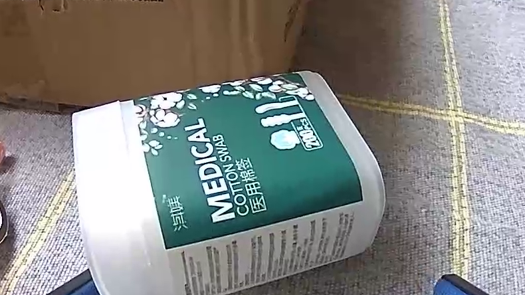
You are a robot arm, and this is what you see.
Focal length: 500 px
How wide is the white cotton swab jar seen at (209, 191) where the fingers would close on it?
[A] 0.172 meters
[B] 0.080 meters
B
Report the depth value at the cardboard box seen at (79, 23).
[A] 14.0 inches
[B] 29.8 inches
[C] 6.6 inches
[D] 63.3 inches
C
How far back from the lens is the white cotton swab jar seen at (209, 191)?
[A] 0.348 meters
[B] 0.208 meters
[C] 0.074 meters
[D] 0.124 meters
D
